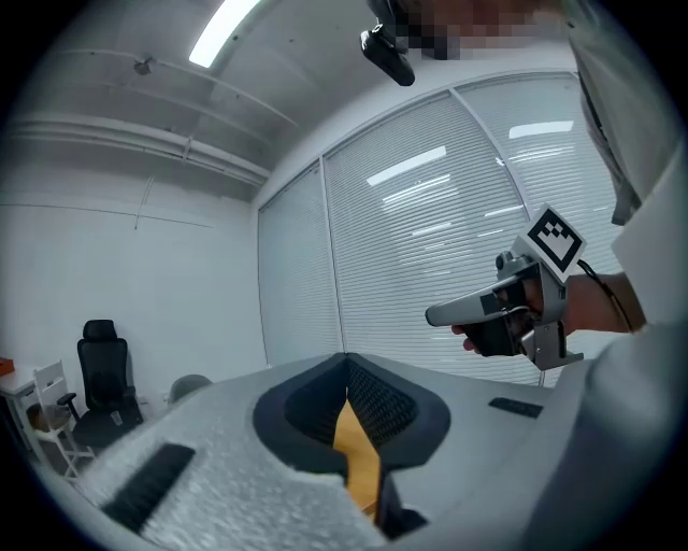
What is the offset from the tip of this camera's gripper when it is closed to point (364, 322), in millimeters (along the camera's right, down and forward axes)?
(113, 228, 838)

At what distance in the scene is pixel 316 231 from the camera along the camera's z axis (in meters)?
1.218

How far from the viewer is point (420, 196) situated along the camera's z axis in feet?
2.578

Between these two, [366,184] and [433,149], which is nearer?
[433,149]

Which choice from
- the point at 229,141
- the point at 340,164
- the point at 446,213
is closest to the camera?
the point at 446,213

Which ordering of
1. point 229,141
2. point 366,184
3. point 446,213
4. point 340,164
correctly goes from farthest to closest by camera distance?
point 229,141 > point 340,164 > point 366,184 > point 446,213

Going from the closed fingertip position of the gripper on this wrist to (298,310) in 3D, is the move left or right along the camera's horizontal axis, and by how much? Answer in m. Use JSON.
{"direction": "left", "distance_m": 0.395}

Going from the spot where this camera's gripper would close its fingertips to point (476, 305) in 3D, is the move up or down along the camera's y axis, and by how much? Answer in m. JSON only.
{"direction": "up", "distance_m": 0.025}

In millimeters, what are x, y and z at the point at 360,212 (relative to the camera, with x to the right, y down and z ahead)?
(103, -407, 1006)

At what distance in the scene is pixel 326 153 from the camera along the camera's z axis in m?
1.192

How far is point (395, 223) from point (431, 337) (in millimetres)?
639

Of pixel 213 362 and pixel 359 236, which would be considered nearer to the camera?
pixel 359 236

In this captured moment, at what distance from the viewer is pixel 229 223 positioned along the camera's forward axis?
1758 mm

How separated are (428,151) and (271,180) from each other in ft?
5.826

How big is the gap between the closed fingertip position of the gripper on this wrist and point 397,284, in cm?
78.9

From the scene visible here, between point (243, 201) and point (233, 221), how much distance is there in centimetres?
35.5

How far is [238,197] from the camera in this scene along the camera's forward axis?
1.893 meters

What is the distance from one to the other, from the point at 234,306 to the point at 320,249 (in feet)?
4.188

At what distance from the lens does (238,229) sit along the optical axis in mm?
1833

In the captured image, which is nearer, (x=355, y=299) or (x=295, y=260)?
(x=355, y=299)

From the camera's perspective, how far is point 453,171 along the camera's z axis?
0.678 m

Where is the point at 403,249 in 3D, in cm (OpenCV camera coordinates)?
(31.7, -14.2, 83.9)

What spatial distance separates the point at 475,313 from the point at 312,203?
1.367 metres

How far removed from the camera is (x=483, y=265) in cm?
60.9

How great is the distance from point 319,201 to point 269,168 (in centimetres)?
132.0

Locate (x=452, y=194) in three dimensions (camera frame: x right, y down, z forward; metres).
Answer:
(0.546, -0.415, 0.689)

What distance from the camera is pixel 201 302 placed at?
137.3cm
